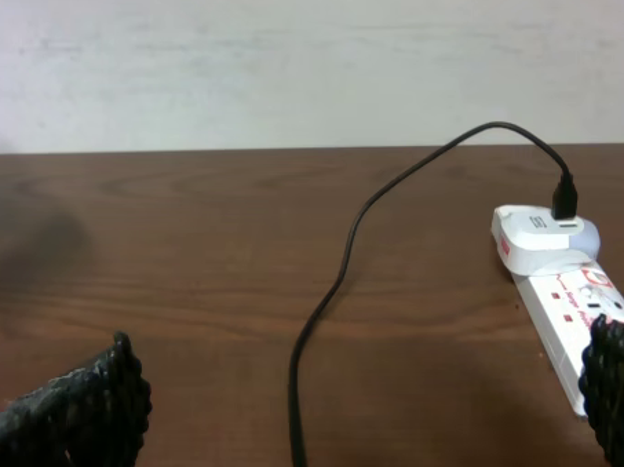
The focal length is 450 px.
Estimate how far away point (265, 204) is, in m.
0.493
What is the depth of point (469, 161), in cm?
57.1
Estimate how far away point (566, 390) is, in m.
0.274
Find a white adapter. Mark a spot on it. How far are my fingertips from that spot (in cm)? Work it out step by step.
Where the fingertips would meet: pixel (351, 380), depth ~ 9.5 cm
White adapter: pixel (547, 247), depth ~ 32.3 cm
Forward = object depth - fingertip depth = 32.3 - 9.5 = 22.8 cm
Right of the fingertips ~ 14.2 cm
Down from the fingertips ~ -1.3 cm
Straight-line distance = sqrt(forward**2 + right**2 + down**2) = sqrt(22.8**2 + 14.2**2 + (-1.3)**2) = 26.9 cm
